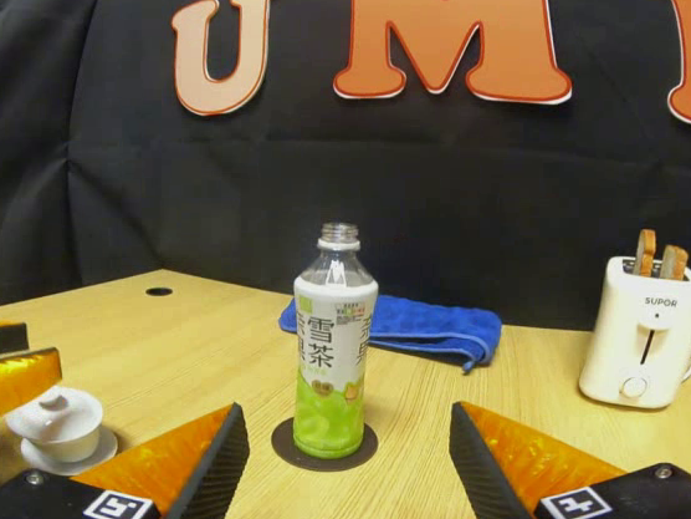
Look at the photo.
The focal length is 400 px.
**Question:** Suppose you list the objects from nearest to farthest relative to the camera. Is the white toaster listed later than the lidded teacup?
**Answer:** yes

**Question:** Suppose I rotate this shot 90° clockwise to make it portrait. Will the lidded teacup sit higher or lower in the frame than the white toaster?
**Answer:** higher

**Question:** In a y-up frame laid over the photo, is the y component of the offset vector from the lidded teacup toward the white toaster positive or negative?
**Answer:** positive

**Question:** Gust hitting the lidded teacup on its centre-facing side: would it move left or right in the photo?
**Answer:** left

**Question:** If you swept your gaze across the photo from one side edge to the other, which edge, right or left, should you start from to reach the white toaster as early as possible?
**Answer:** right

